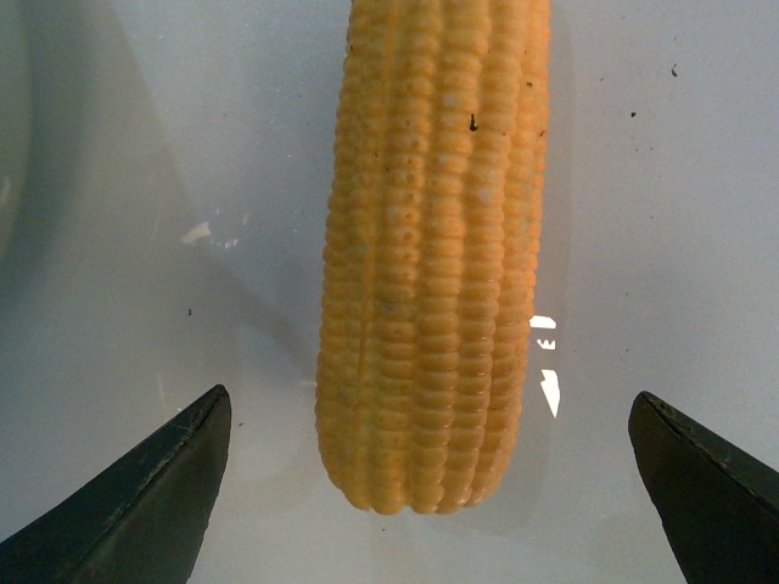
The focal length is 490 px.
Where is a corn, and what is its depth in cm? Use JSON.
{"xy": [433, 219], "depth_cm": 9.5}
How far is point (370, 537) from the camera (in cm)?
16.4
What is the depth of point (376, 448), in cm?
10.4
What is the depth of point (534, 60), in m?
0.095
